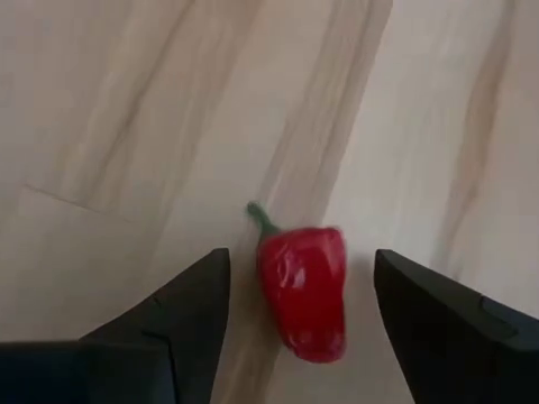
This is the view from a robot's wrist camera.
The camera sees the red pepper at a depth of 9.7cm.
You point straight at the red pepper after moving 0.2cm to the left and 0.9cm up.
